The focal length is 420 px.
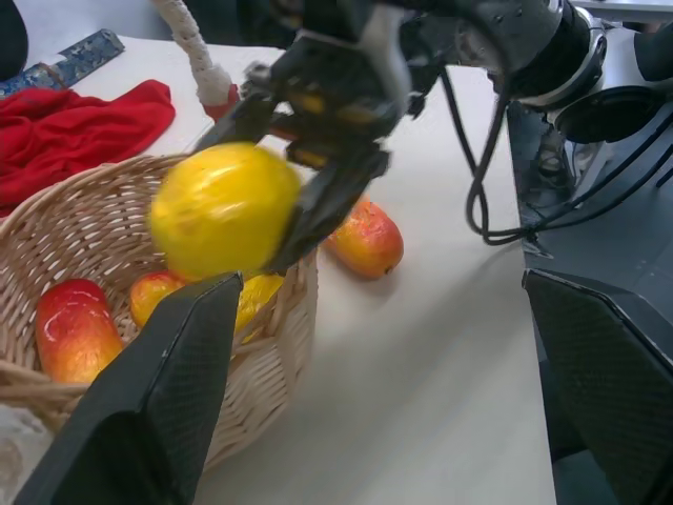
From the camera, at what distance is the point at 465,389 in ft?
0.96

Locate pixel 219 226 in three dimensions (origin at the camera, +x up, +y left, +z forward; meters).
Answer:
(0.010, 0.038, 0.144)

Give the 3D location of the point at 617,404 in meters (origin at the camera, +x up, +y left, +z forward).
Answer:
(-0.025, -0.049, 0.069)

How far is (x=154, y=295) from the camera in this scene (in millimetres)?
284

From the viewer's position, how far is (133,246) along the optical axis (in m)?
0.35

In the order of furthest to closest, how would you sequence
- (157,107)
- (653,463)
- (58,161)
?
(157,107)
(58,161)
(653,463)

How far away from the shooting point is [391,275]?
0.37 meters

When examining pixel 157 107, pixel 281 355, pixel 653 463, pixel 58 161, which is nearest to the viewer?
pixel 653 463

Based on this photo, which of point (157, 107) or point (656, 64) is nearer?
point (656, 64)

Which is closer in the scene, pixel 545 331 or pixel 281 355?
pixel 545 331

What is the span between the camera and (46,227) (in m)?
0.29

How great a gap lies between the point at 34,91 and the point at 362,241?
1.601 feet

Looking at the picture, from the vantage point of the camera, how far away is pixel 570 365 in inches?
3.24

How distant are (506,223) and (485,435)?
0.22 metres

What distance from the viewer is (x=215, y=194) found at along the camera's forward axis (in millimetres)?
145

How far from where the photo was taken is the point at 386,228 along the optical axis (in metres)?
0.34

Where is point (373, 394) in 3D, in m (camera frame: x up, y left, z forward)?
(-0.097, -0.031, 0.292)

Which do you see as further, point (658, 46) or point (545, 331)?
point (658, 46)

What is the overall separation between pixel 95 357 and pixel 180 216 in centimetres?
16.3

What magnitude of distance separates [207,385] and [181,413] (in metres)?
0.01

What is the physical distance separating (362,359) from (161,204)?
207 mm

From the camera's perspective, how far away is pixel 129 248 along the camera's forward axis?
346mm

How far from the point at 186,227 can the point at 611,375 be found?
12.5cm
